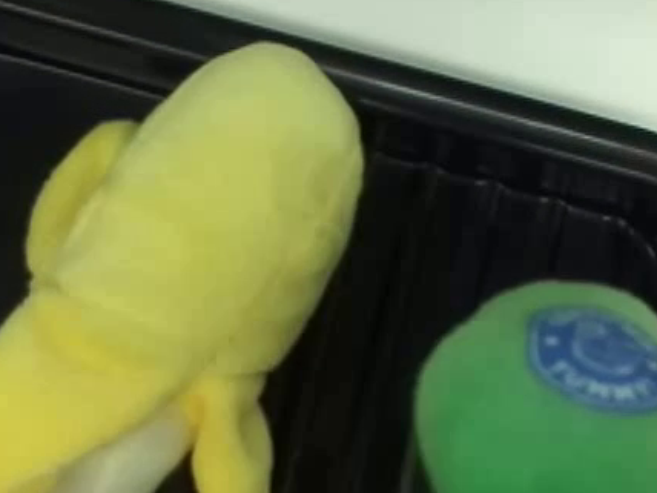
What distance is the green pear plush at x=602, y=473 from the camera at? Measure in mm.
136

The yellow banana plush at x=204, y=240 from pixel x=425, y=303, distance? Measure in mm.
80

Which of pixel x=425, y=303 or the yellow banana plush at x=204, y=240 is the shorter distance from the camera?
yellow banana plush at x=204, y=240

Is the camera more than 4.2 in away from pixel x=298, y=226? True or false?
True.

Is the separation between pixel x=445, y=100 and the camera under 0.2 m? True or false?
False.

